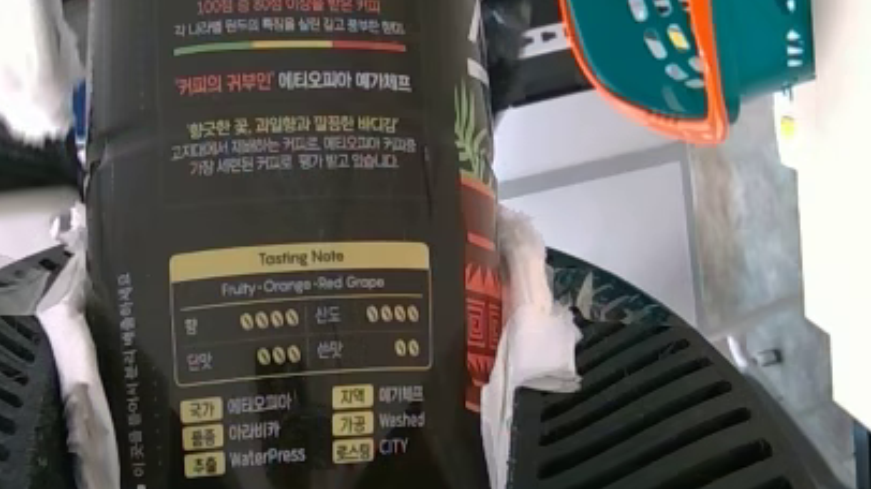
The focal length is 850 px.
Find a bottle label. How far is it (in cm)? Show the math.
Pixel: (294, 179)
Edges: (88, 173), (489, 166)
Apparent size = √((489 - 88)² + (173 - 166)²) = 401 px
True size ≈ 5.0 cm
Depth = focal length · true size / apparent size = 850 · 5.0 / 401 = 10.6 cm
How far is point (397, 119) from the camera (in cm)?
10.2
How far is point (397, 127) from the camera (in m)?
0.102
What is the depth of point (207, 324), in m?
0.096
